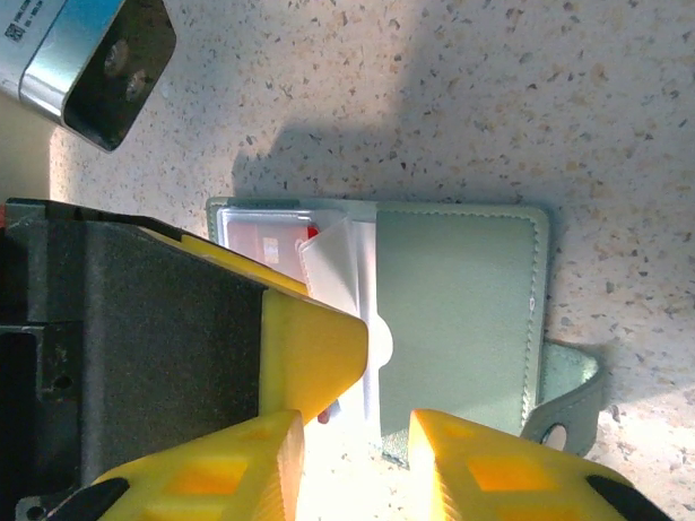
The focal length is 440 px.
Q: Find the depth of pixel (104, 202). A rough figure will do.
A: 30 cm.
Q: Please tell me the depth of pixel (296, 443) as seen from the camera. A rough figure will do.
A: 9 cm.
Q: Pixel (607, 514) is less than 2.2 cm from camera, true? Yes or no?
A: No.
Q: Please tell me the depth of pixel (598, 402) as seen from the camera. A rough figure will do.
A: 12 cm.
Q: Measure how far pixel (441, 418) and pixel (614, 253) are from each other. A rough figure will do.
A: 7 cm.
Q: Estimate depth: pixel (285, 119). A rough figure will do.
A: 19 cm.
